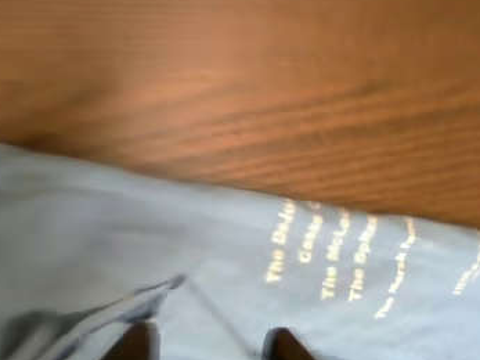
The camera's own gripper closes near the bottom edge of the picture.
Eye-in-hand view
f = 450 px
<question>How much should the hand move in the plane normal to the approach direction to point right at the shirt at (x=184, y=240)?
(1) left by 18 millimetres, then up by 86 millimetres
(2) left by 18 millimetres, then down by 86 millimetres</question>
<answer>(2) left by 18 millimetres, then down by 86 millimetres</answer>
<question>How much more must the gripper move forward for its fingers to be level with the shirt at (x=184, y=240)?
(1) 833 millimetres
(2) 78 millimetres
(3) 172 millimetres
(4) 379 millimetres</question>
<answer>(3) 172 millimetres</answer>
